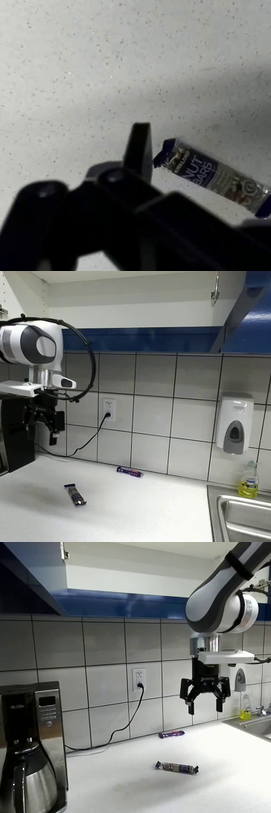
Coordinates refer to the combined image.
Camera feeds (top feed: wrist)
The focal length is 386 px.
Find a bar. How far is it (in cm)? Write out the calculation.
Location: (218, 178)
Edges: (212, 192), (225, 164)
Span in pixels = √((225 − 212)² + (192 − 164)²) = 31 px
Actual span ≈ 3.6 cm
Depth = focal length × actual span ÷ span in pixels = 386 × 3.6 ÷ 31 = 44.8 cm
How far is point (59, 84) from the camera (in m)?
0.436
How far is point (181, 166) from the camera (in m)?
0.449
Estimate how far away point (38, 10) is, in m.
0.413
